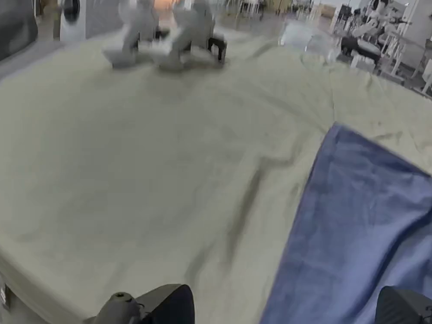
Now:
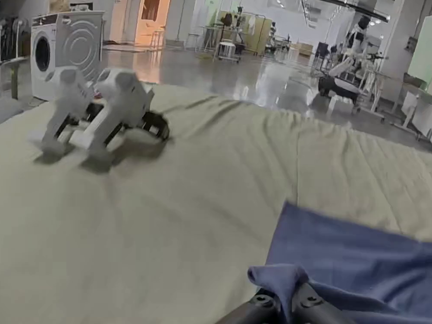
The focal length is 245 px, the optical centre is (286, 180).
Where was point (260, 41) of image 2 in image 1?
[282, 0]
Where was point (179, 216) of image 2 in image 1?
[248, 102]
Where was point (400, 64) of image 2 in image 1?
[423, 31]
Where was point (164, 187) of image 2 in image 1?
[232, 86]
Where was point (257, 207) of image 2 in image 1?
[305, 104]
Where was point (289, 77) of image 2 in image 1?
[312, 36]
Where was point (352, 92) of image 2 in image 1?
[374, 53]
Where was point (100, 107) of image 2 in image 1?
[166, 31]
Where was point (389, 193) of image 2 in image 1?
[405, 118]
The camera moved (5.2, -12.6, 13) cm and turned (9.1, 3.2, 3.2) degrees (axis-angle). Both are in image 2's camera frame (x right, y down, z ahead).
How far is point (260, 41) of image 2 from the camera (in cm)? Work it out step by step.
Match in image 1: (282, 0)
Lens distortion: too large to triangulate
Depth by eye ~ 620.4 cm
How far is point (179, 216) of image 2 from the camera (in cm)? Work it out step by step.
Match in image 1: (248, 102)
Lens distortion: too large to triangulate
Depth by eye ~ 33.9 cm
